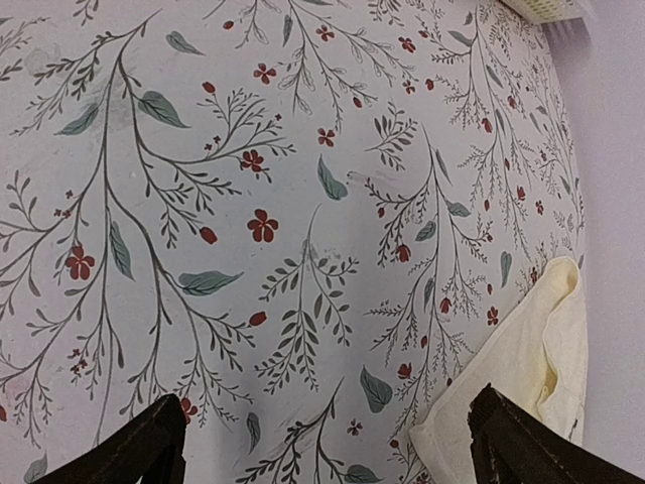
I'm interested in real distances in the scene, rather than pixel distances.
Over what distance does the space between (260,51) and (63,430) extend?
23.8 centimetres

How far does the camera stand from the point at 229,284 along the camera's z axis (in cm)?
16.7

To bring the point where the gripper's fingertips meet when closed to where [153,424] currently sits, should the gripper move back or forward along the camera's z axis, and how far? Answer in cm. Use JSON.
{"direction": "back", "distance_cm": 1.9}

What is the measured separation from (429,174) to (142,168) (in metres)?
0.187

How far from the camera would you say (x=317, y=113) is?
20.1cm

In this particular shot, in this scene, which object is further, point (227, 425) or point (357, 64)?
point (357, 64)

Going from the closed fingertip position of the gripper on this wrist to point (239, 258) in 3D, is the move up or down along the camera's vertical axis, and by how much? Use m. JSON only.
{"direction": "up", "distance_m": 0.043}

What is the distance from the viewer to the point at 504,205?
278 millimetres

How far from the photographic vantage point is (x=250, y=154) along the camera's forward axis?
0.179 metres

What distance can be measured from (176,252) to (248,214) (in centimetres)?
4.2

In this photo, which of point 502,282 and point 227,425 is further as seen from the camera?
point 502,282

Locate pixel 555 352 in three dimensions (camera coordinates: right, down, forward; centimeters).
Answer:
(24.3, 11.8, 29.0)

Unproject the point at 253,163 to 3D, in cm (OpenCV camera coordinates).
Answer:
(-3.8, -4.1, 17.9)

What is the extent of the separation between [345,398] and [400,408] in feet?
0.150

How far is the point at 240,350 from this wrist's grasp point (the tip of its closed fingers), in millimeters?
84

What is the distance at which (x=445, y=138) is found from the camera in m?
0.251

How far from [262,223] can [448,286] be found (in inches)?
5.53

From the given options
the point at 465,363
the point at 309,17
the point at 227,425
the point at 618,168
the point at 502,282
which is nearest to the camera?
the point at 227,425

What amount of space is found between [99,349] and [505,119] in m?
0.377

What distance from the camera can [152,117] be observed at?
156mm

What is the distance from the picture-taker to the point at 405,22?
25.2cm

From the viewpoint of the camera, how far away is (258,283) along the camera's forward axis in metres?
0.173

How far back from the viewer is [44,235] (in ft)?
0.414

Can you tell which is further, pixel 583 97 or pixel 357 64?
pixel 583 97

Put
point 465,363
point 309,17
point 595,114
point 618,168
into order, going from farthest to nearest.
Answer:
point 595,114 > point 618,168 > point 465,363 > point 309,17

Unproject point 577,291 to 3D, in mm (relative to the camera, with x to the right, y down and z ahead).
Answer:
(260, 53, 283)

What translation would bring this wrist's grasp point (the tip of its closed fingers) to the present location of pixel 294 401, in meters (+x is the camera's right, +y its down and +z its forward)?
(-0.017, 0.037, 0.081)
